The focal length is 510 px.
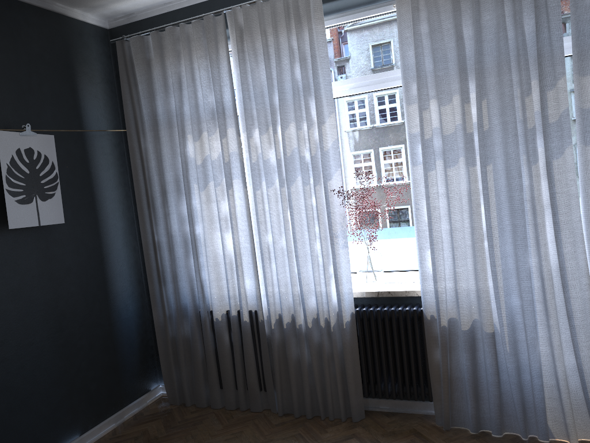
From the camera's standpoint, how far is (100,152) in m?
3.80

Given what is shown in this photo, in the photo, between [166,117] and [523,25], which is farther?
[166,117]

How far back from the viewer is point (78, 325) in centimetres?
350

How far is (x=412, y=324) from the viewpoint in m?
3.23

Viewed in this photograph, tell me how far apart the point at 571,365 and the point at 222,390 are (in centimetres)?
234

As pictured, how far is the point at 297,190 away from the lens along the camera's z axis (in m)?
3.33

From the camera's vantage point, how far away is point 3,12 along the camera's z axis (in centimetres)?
314

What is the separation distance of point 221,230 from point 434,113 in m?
1.62

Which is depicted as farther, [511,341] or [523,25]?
[511,341]

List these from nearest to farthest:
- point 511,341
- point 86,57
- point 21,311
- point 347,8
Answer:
1. point 511,341
2. point 21,311
3. point 347,8
4. point 86,57

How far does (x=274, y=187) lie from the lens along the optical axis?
3.38m

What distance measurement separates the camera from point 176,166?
369cm

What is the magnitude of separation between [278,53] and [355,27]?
606 millimetres

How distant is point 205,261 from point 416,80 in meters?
1.91

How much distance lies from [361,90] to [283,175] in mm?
801

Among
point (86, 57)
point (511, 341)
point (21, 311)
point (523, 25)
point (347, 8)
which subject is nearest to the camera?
point (523, 25)

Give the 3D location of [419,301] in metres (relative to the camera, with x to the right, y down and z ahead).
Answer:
(0.80, 0.47, 3.30)

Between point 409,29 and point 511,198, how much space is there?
1125 millimetres

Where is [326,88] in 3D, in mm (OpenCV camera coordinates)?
(199, -879, 3186)

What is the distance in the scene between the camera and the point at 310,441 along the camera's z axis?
10.4ft

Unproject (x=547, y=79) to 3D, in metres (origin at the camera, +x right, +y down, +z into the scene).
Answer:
(1.32, -0.78, 2.67)

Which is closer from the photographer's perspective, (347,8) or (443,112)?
(443,112)

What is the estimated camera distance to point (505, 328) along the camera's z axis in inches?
114
